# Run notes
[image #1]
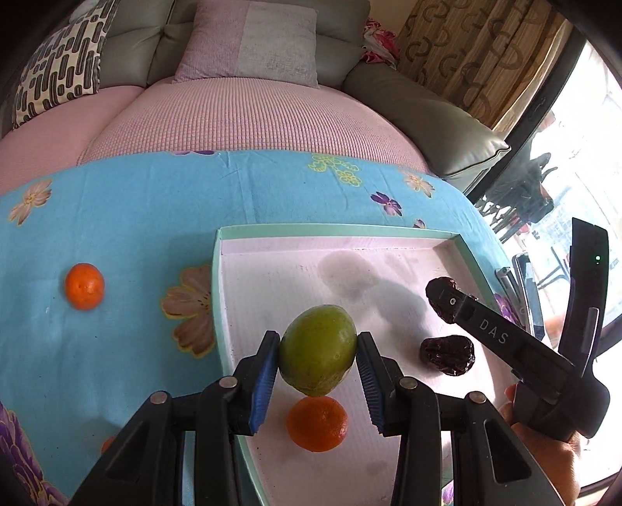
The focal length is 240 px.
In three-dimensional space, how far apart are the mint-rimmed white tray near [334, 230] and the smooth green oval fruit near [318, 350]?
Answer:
0.123 m.
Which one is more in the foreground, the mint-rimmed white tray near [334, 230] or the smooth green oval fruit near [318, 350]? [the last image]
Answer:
The smooth green oval fruit.
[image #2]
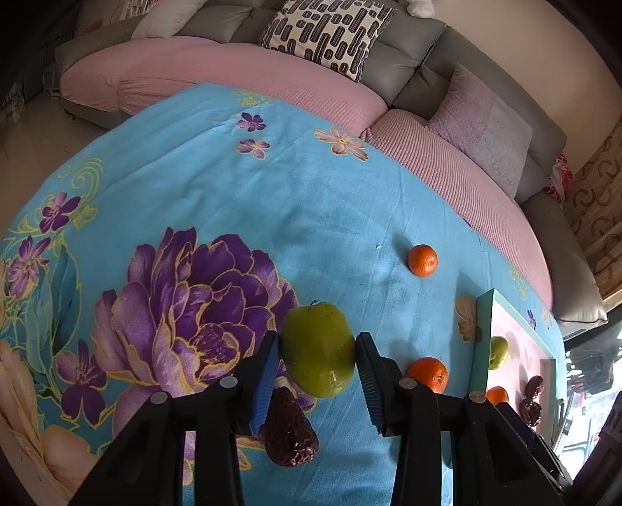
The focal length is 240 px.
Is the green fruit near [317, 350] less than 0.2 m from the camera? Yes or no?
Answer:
Yes.
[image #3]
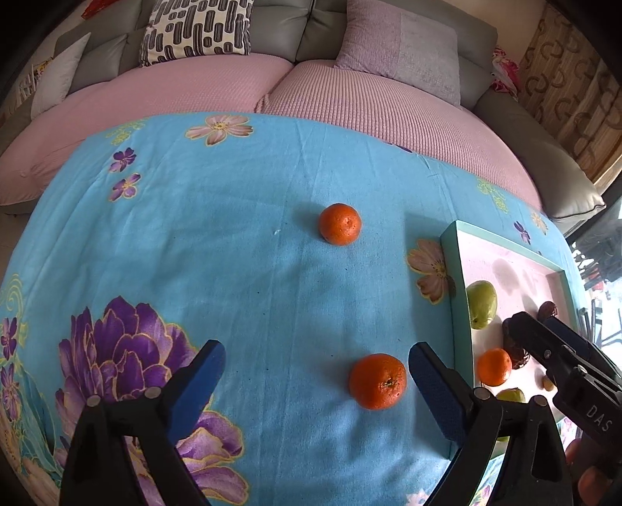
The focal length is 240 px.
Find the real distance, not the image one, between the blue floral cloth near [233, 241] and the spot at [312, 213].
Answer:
0.075 m.
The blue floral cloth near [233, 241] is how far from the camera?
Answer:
0.186 m.
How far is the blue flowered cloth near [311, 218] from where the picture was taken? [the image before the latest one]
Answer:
0.229 m.
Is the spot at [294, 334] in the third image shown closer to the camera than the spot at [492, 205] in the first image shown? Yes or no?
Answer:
Yes.
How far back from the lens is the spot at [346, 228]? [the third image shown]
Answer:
0.187 m.
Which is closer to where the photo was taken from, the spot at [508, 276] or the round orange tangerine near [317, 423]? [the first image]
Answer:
The round orange tangerine near [317, 423].
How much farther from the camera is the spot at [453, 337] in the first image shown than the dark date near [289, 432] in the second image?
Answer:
0.058 m.
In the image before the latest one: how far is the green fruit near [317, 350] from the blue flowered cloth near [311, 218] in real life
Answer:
0.155 m.
